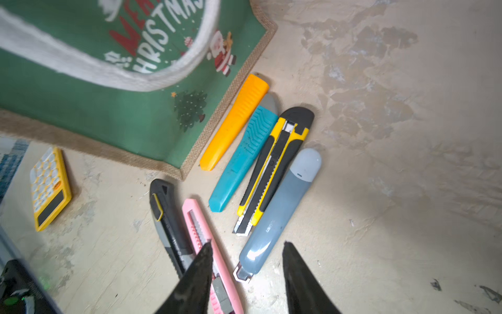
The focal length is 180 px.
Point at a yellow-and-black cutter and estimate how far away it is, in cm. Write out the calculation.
Pixel: (290, 131)
Edge pixels: (234, 232), (303, 107)
Size in pixels = sqrt((303 - 234)**2 + (232 - 107)**2) = 143 px
Actual size ~ 16.8 cm
Distance = focal length * actual size / size in pixels = 180 * 16.8 / 143 = 21.1 cm
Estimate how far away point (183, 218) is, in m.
0.251
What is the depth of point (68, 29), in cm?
11.3
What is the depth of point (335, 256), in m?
0.192
